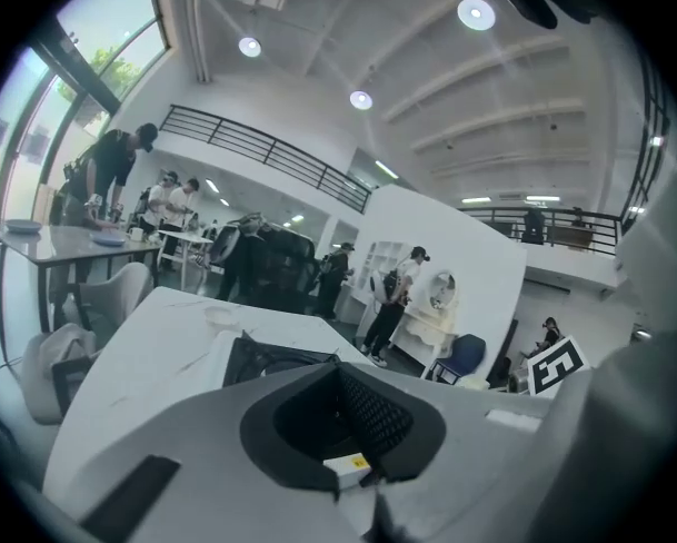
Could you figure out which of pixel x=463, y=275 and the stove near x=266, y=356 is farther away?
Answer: pixel x=463, y=275
